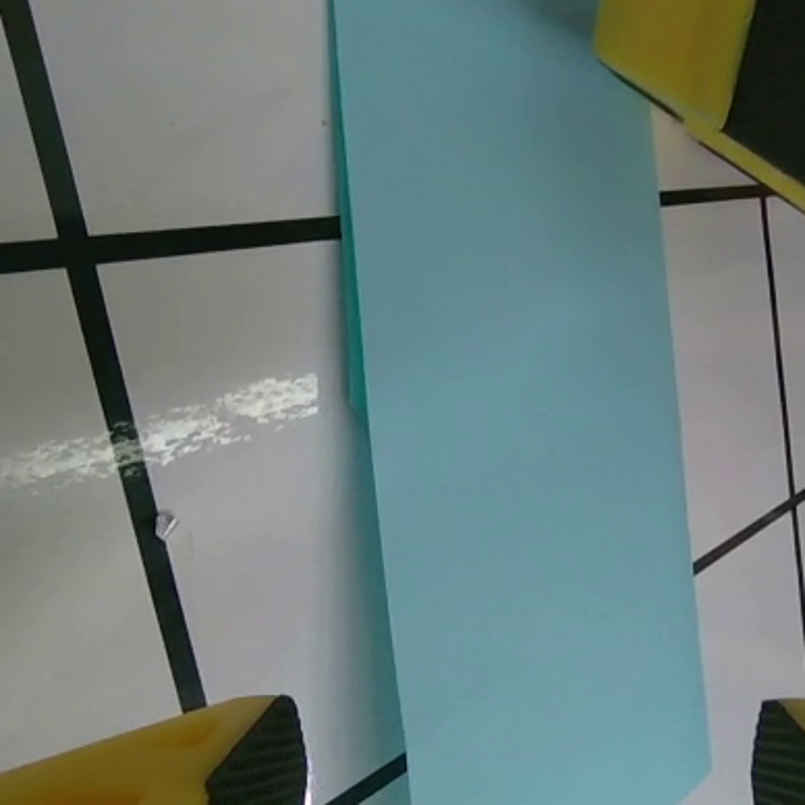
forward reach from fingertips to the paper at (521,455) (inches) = 3
